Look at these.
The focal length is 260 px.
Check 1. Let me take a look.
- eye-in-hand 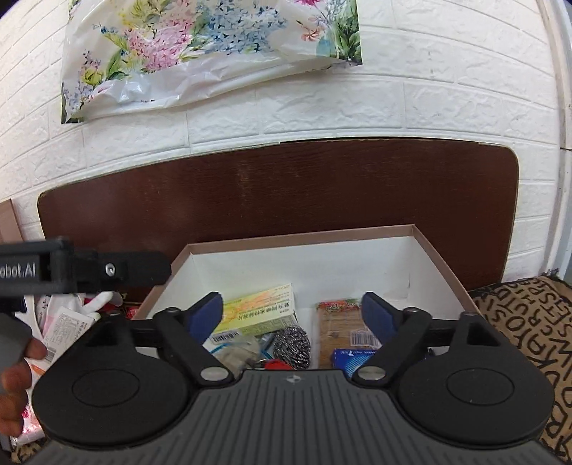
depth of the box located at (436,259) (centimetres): 25.0
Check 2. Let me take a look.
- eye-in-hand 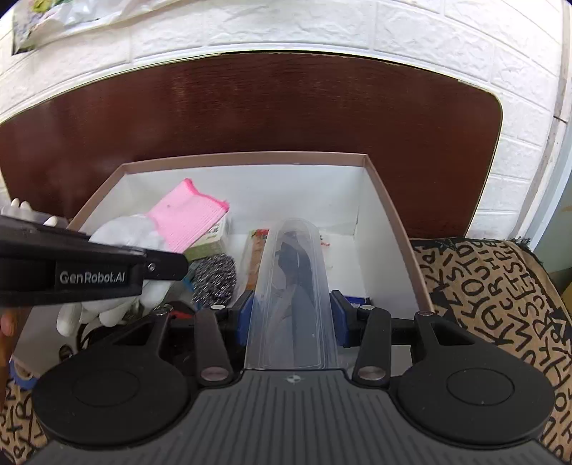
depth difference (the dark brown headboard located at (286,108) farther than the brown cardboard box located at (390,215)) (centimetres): 5.4
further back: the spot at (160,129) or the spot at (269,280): spot at (160,129)
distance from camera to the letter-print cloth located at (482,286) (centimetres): 28.5
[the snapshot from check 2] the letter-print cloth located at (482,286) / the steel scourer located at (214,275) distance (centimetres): 33.3
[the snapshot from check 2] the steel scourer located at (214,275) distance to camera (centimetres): 26.0
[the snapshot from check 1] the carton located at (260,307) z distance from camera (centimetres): 33.1
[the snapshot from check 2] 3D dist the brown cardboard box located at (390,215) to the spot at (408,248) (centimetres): 4.6
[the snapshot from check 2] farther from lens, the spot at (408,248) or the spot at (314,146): spot at (314,146)
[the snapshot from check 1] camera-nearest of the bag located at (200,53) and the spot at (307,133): bag located at (200,53)
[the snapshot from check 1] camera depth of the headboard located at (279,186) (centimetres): 32.5
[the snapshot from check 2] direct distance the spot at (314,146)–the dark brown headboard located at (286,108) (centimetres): 5.4
